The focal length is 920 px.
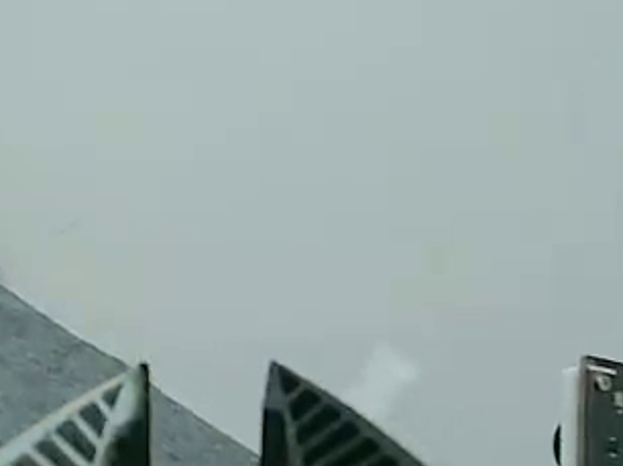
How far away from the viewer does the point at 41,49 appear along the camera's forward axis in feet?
1.458

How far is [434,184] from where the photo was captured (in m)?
0.442

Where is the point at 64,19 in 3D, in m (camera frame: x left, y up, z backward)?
(0.119, 0.103, -0.440)

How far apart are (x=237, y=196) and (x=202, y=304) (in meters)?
0.059

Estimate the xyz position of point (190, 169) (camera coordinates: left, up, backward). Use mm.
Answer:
(60, 31, -454)

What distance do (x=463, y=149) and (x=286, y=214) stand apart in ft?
0.295

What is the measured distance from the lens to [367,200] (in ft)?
1.473

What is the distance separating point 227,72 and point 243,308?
0.394 ft

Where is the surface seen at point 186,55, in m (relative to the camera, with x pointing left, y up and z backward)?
(0.060, 0.084, -0.437)

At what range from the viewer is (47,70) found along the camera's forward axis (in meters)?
0.446

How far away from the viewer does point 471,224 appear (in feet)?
1.461

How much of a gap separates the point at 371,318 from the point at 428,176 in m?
0.080

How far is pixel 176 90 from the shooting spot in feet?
1.454

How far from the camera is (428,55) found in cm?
42.1

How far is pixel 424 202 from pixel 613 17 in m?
0.114

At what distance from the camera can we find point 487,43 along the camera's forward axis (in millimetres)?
416

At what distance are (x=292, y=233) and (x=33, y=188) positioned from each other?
5.20 inches

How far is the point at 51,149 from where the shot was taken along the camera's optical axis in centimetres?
45.4
